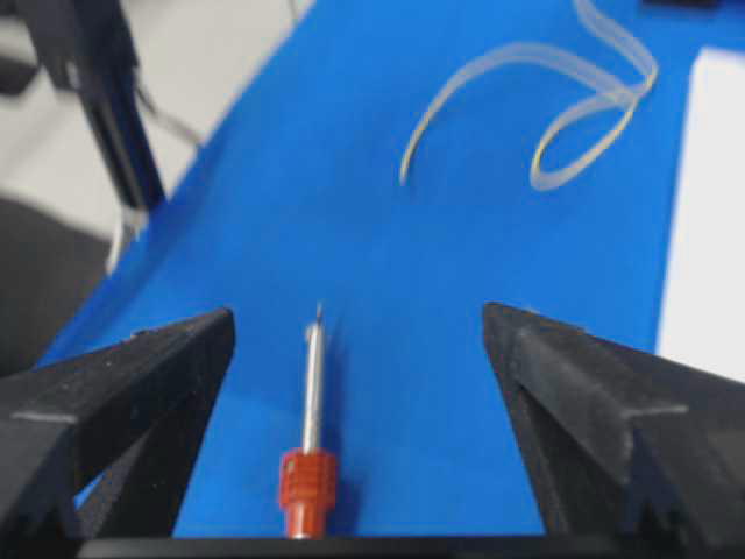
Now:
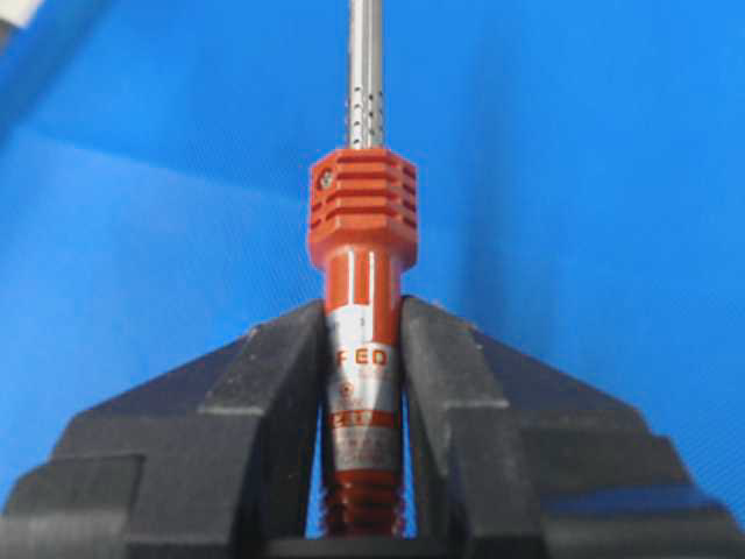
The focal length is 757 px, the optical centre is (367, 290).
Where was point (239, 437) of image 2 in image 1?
on the gripper
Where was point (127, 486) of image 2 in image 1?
out of view
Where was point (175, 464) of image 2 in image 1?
out of view
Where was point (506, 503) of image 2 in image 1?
on the gripper
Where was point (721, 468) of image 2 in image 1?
out of view
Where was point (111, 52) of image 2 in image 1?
[156, 302]
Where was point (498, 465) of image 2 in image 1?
on the gripper
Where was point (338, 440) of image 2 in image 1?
out of view
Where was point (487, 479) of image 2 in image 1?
on the gripper
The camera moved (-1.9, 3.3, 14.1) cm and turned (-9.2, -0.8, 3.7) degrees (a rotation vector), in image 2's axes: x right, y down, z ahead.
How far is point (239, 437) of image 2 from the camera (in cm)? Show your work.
Match in image 1: it moves with the camera, so can't triangulate
Depth ≈ 8.0 cm
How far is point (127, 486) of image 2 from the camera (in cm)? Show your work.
Match in image 1: out of view, so can't triangulate
Depth ≈ 7.2 cm
